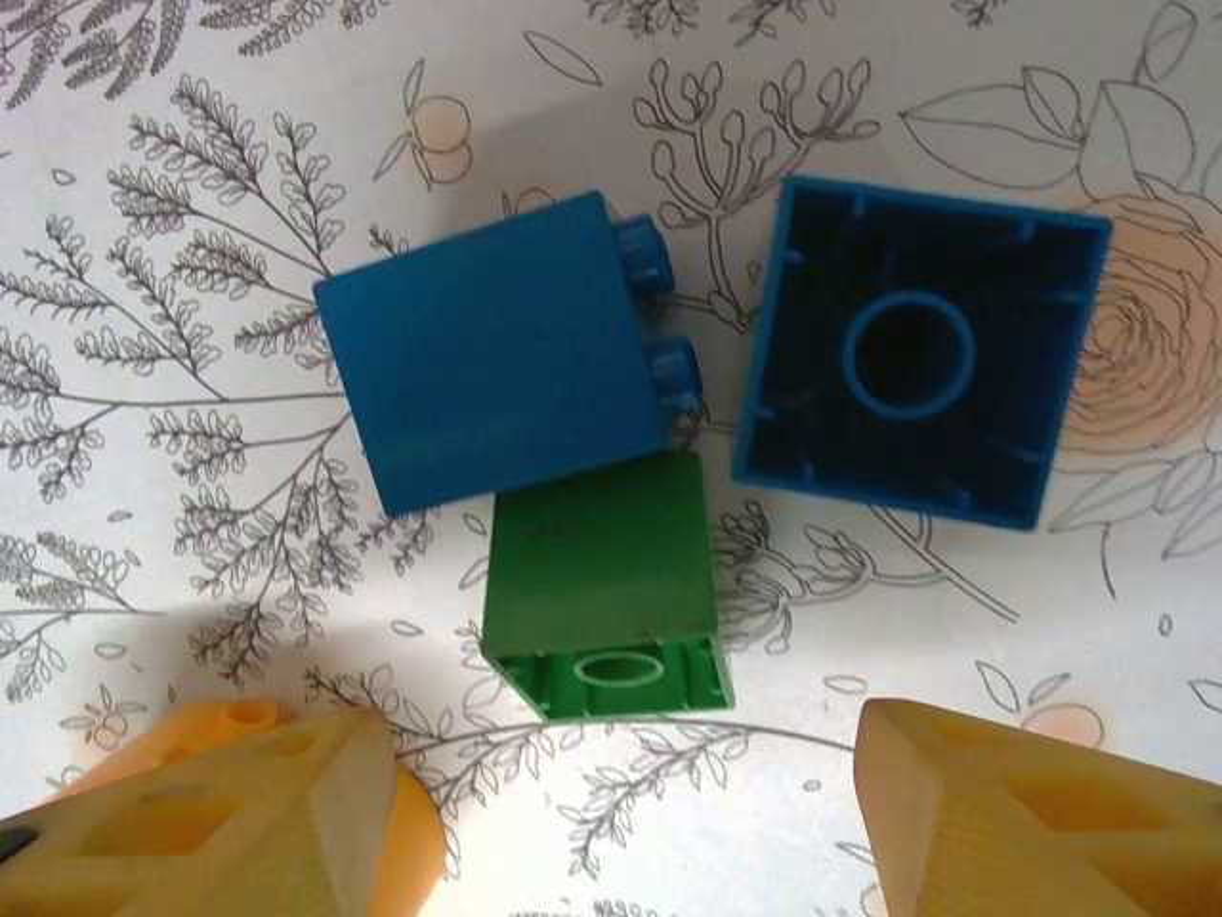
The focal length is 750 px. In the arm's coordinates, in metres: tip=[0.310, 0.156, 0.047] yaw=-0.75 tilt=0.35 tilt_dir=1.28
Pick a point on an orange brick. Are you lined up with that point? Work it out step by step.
Orange brick: at (422, 851)
Spot straight below the gripper: (643, 682)
Gap right in the image ~ -0.042 m
Gap up in the image ~ -0.037 m
Image right, in the arm's axes = (cos(yaw), sin(yaw)) = (cos(-0.75), sin(-0.75)) = (0.732, -0.682)
Image up, in the arm's axes = (-sin(yaw), cos(yaw)) = (0.682, 0.732)
Move = gap right * image right + gap up * image up = -0.042 * (0.732, -0.682) + (-0.037) * (0.682, 0.732) = (-0.056, 0.002) m
Target = tip + move = (0.310, 0.156) + (-0.056, 0.002) = (0.254, 0.158) m
Length of the move = sqrt((-0.056)**2 + 0.002**2) = 0.056 m
Lined up (within 0.02 m)? 0.056 >= 0.02, so no
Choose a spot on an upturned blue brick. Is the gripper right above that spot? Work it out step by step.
Upturned blue brick: at (917, 356)
Spot straight below the gripper: (643, 682)
Gap right in the image ~ 0.034 m
Gap up in the image ~ 0.048 m
Image right, in the arm's axes = (cos(yaw), sin(yaw)) = (cos(-0.75), sin(-0.75)) = (0.732, -0.682)
Image up, in the arm's axes = (-sin(yaw), cos(yaw)) = (0.682, 0.732)
Move = gap right * image right + gap up * image up = 0.034 * (0.732, -0.682) + 0.048 * (0.682, 0.732) = (0.058, 0.012) m
Target = tip + move = (0.310, 0.156) + (0.058, 0.012) = (0.368, 0.168) m
Length of the move = sqrt(0.058**2 + 0.012**2) = 0.059 m
Lined up (within 0.02 m)? 0.059 >= 0.02, so no
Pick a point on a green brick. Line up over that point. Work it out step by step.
Green brick: at (608, 600)
Spot straight below the gripper: (643, 682)
Gap right in the image ~ -0.003 m
Gap up in the image ~ 0.016 m
Image right, in the arm's axes = (cos(yaw), sin(yaw)) = (cos(-0.75), sin(-0.75)) = (0.732, -0.682)
Image up, in the arm's axes = (-sin(yaw), cos(yaw)) = (0.682, 0.732)
Move = gap right * image right + gap up * image up = -0.003 * (0.732, -0.682) + 0.016 * (0.682, 0.732) = (0.009, 0.014) m
Target = tip + move = (0.310, 0.156) + (0.009, 0.014) = (0.319, 0.170) m
Length of the move = sqrt(0.009**2 + 0.014**2) = 0.017 m
Lined up already (within 0.02 m)? 0.017 < 0.02, so yes
